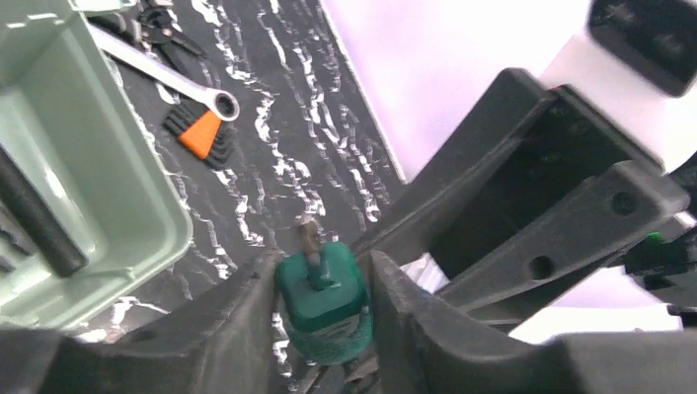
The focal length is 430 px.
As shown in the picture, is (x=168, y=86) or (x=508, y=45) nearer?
(x=168, y=86)

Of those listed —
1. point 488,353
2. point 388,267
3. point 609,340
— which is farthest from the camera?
point 388,267

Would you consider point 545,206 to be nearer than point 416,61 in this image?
Yes

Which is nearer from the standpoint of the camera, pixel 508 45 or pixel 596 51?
pixel 596 51

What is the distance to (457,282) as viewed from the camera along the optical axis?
156mm

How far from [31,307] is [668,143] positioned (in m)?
0.360

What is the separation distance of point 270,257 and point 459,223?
0.101 metres

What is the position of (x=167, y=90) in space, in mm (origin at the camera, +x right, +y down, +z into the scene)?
(-182, -107, 420)

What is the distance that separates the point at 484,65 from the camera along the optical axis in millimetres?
667

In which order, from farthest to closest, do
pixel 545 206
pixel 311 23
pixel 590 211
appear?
pixel 311 23 → pixel 545 206 → pixel 590 211

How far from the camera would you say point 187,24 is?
0.456 metres

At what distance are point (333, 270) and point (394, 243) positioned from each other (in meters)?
0.053

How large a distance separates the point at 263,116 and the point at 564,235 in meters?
0.424

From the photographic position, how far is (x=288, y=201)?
520 millimetres

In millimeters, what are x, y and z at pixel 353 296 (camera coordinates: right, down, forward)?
(1, 28, 122)

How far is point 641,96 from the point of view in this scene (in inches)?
6.02

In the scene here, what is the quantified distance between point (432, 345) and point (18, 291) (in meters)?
0.326

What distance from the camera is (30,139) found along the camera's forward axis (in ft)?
1.019

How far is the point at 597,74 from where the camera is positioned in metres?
0.160

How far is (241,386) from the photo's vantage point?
0.272 feet

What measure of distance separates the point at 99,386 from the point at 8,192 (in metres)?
0.326

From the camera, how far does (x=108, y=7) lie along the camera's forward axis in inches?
11.31

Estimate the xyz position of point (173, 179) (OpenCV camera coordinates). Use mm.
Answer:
(-170, -17, 405)
